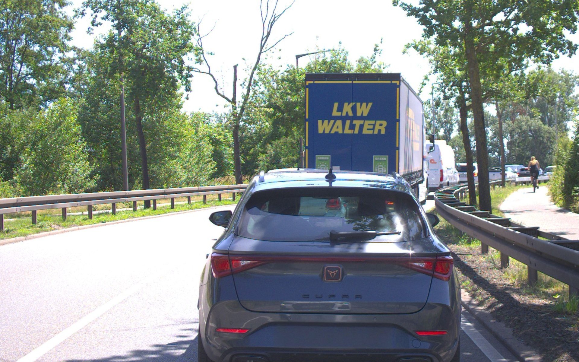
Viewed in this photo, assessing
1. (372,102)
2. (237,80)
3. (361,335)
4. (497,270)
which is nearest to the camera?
(361,335)

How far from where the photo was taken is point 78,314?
10.2 meters

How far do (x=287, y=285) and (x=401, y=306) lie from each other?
0.67 metres

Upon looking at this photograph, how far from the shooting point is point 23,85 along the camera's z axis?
191 feet

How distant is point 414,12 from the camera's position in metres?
22.6

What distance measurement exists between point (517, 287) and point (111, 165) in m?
37.1

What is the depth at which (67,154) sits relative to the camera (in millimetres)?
43877

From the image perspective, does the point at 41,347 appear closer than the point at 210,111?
Yes

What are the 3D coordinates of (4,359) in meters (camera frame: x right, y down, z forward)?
(-2.14, 1.37, 7.83)

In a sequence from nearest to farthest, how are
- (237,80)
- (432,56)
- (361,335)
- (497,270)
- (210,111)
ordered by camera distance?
(361,335) → (497,270) → (432,56) → (237,80) → (210,111)

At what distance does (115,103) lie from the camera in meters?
49.6

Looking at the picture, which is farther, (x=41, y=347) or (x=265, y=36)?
(x=265, y=36)

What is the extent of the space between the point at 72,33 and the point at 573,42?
145 ft

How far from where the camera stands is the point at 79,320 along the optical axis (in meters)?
9.92

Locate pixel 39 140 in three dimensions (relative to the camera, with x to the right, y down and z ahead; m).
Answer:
(-10.64, -1.56, 44.40)

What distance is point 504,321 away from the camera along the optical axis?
9439 millimetres

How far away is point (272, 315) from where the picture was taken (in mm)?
5887

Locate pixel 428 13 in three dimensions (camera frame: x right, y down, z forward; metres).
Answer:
(3.08, -3.58, 22.65)

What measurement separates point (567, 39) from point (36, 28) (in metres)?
41.9

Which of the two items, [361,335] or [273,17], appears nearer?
[361,335]

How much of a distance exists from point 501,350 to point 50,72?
52.4 m

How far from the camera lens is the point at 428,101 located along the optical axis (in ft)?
123

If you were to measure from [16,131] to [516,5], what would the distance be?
3317 centimetres
